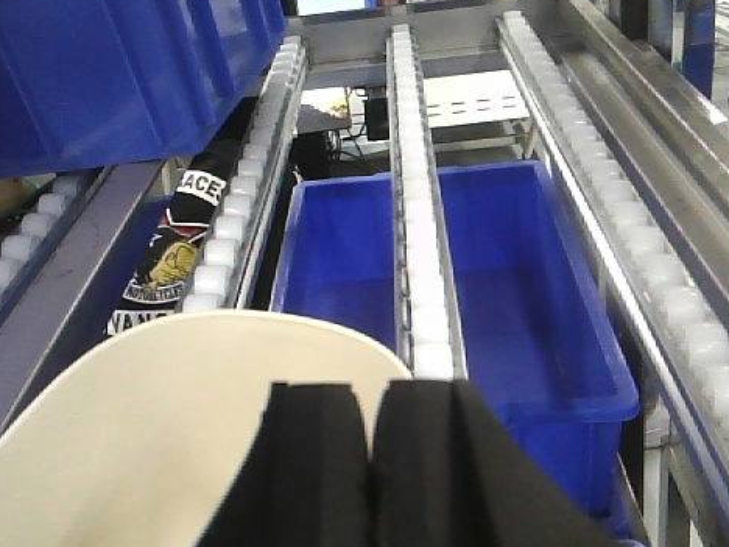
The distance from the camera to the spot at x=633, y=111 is 73.2cm.
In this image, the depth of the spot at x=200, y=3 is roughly 64.5cm.
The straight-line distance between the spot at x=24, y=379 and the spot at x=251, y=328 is 18.7cm.
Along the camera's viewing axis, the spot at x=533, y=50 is 86.8cm out.
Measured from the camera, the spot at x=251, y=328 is 29.9cm away.
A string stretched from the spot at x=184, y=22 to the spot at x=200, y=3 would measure 4.7cm.
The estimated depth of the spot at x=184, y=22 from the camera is 60.8cm.
